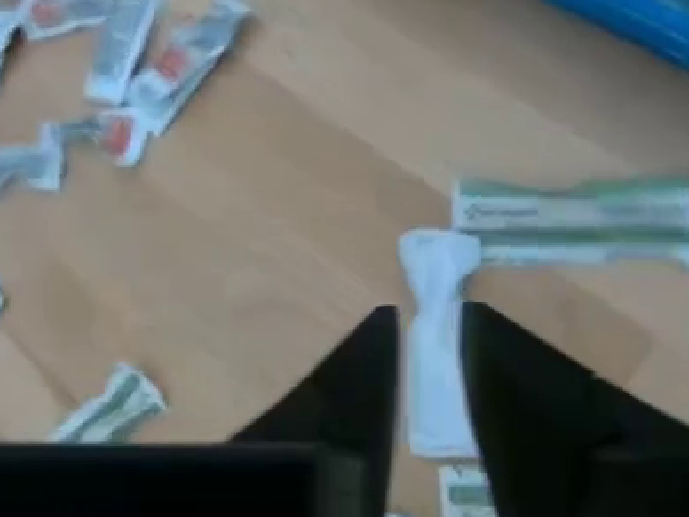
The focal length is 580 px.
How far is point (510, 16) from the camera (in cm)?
23.1
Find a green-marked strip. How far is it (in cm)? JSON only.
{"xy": [579, 222], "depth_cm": 21.1}
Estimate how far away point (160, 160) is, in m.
0.290
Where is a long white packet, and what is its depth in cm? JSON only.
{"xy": [434, 340], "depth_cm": 22.7}
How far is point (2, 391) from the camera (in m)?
0.314
